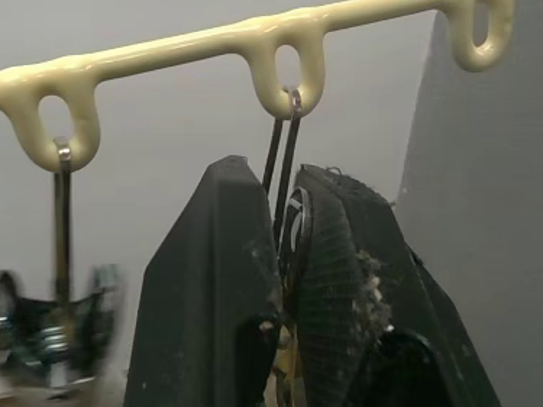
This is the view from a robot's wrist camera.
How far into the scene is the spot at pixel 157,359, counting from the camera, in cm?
~6.3 cm

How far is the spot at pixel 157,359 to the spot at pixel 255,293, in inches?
~0.5 in

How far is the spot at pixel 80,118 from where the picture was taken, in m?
~0.113 m

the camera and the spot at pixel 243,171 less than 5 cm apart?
no

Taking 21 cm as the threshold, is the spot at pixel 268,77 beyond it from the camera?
no

